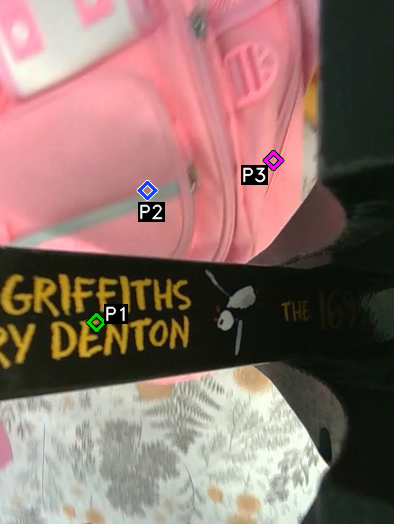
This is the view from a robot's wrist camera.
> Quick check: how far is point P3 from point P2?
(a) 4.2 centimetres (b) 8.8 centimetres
b
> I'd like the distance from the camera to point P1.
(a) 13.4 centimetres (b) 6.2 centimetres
b
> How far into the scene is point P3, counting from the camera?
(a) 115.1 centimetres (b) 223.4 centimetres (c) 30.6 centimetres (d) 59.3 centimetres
c
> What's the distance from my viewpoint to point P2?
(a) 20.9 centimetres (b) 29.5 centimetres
b
